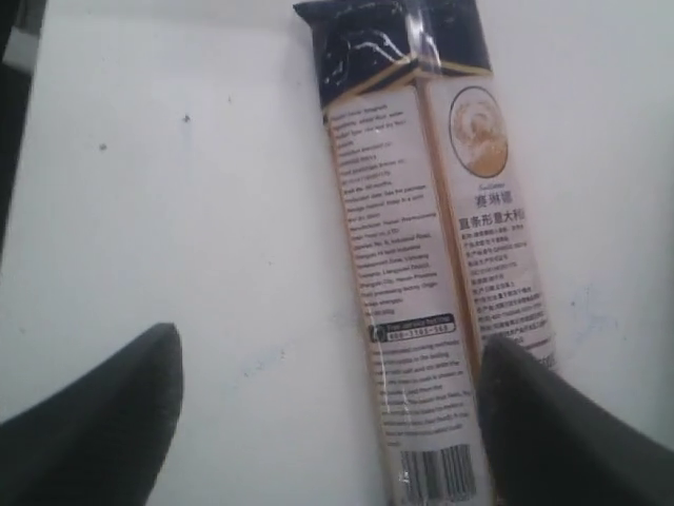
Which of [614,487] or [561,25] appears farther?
[561,25]

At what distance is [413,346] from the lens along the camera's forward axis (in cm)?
23.2

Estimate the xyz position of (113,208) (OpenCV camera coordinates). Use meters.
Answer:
(-0.107, -0.010, 0.250)

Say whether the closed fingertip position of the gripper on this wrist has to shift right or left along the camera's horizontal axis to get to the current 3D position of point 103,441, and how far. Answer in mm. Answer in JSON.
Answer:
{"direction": "left", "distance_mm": 35}

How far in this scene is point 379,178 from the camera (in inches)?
9.56

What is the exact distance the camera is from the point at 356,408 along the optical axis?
24.5 centimetres

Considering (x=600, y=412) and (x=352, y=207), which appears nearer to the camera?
(x=600, y=412)

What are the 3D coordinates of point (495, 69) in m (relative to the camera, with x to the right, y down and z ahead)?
(0.082, -0.083, 0.268)

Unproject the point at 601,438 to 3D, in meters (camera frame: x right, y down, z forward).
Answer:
(0.040, 0.031, 0.079)

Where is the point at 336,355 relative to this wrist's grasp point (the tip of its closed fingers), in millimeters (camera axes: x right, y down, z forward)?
(0, 28, 127)

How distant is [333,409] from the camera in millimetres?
244

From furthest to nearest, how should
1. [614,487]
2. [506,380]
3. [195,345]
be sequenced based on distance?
1. [195,345]
2. [506,380]
3. [614,487]

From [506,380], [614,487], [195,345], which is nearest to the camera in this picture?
[614,487]

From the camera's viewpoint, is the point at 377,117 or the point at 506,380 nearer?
the point at 506,380

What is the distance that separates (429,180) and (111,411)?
18.4 centimetres

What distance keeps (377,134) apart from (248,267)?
0.09 m

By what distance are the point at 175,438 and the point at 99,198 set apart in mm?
117

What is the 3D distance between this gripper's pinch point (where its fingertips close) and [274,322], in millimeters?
131

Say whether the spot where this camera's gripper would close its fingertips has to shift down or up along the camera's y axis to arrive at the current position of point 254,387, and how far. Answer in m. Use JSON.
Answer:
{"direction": "down", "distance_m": 0.041}

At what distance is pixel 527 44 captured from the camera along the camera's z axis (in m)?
0.27

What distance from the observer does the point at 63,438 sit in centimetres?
7.1

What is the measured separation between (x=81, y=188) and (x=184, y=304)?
0.245 ft

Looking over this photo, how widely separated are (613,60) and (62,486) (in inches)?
11.73

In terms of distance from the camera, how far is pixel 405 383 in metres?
0.23

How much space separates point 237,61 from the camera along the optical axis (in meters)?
0.26

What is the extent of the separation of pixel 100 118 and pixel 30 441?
0.709ft

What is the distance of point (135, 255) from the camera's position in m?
0.25
